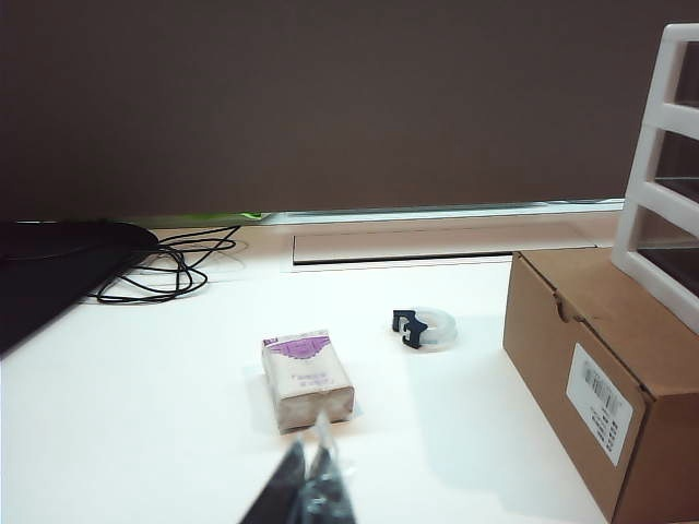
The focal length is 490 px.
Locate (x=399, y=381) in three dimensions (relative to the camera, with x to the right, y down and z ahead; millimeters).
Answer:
(32, 92, 387)

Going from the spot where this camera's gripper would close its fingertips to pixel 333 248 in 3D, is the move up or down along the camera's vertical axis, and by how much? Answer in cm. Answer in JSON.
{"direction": "up", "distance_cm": 5.7}

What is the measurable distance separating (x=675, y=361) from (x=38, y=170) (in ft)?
2.368

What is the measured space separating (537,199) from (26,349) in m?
0.633

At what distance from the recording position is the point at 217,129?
636mm

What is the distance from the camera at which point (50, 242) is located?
23.37 inches

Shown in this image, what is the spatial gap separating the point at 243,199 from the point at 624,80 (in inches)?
20.53

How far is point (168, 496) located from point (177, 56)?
498 mm

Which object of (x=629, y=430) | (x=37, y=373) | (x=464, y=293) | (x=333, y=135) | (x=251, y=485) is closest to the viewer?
(x=629, y=430)

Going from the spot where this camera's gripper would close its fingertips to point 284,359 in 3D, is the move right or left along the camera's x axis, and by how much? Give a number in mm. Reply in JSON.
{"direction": "left", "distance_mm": 45}

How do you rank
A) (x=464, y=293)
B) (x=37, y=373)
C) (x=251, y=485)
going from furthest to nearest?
(x=464, y=293), (x=37, y=373), (x=251, y=485)

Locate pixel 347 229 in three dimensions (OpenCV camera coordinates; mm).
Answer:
(-15, -46, 680)

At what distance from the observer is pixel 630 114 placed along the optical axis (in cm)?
65.9

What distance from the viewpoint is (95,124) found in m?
0.626

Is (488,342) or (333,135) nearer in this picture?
(488,342)

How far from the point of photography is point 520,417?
13.75 inches

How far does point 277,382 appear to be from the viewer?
1.122 feet

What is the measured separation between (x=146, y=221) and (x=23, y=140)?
0.174 m

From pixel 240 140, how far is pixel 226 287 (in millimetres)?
217

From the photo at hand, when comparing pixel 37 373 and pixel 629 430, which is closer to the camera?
pixel 629 430

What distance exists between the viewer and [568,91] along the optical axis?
640 millimetres

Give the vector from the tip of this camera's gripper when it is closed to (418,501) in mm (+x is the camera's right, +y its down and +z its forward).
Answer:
(44, 100, 194)

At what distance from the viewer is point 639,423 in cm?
24.4

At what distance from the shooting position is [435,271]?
0.561m

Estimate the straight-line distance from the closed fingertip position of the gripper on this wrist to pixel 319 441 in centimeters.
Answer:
25.0

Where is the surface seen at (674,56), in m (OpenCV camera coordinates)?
(0.189, -0.124, 0.298)

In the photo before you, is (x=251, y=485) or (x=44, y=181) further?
(x=44, y=181)
